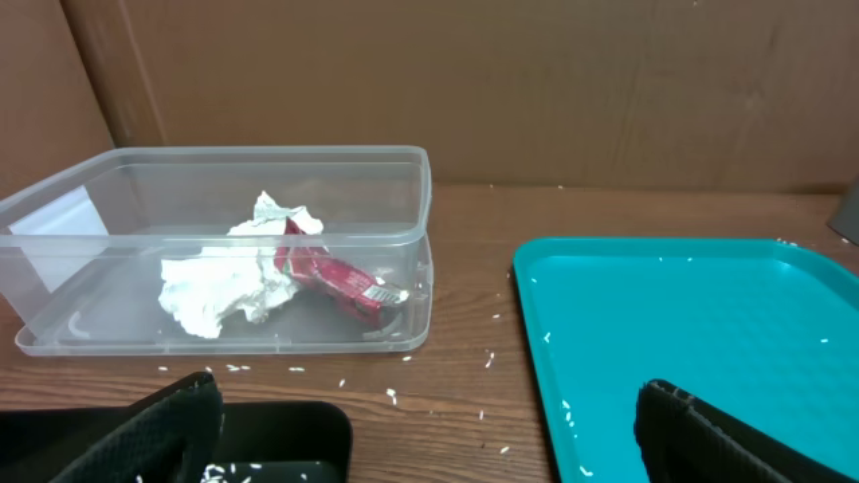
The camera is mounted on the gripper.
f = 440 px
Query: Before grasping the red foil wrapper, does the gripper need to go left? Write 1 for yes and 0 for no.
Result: 1
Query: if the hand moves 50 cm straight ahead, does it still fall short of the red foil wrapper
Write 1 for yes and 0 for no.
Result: 0
